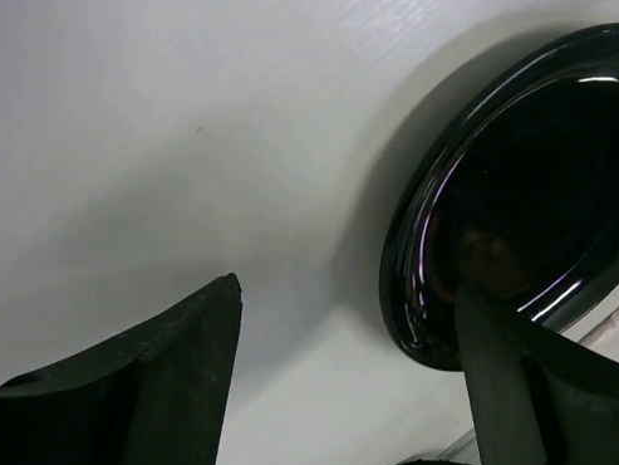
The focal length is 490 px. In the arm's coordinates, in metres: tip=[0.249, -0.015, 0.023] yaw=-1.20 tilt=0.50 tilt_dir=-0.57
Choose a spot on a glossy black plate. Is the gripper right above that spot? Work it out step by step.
Glossy black plate: pixel (540, 195)
Where the gripper would land: (325, 250)
Gap right in the image ≈ 0.088 m
Gap up in the image ≈ 0.002 m
Image right, in the arm's axes = (cos(yaw), sin(yaw)) = (cos(-1.20), sin(-1.20)) = (0.362, -0.932)
Image up, in the arm's axes = (-sin(yaw), cos(yaw)) = (0.932, 0.362)
Move = gap right × image right + gap up × image up = 0.088 × (0.362, -0.932) + 0.002 × (0.932, 0.362) = (0.034, -0.081) m
New position = tip + move = (0.249, -0.015) + (0.034, -0.081) = (0.283, -0.096) m
Length of the move = √(0.034² + (-0.081)²) = 0.088 m
Lined up (within 0.02 m)? 0.088 ≥ 0.02, so no
